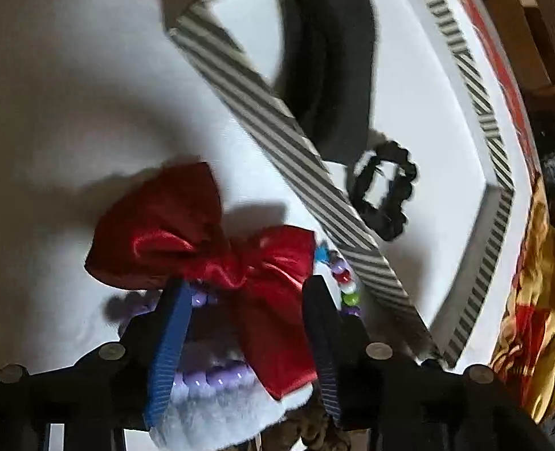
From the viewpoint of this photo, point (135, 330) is 8.9 centimetres away.
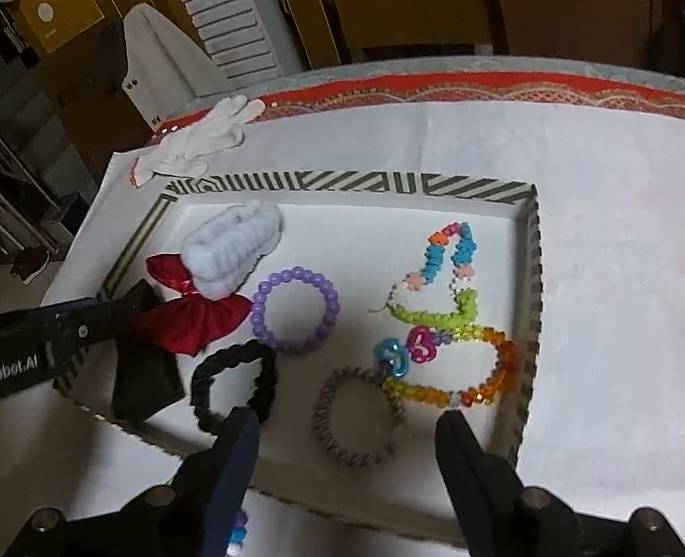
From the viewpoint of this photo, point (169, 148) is 47.4 centimetres away.
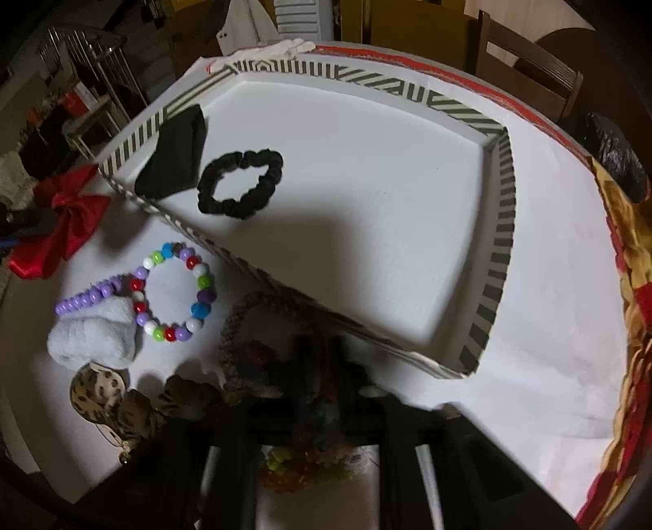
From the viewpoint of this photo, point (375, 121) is 19.3 centimetres away.
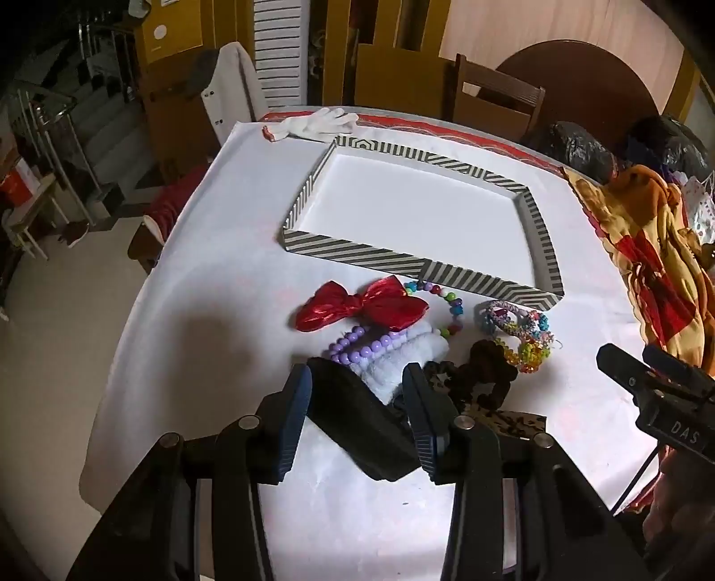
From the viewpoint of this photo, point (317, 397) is 17.9 centimetres away.
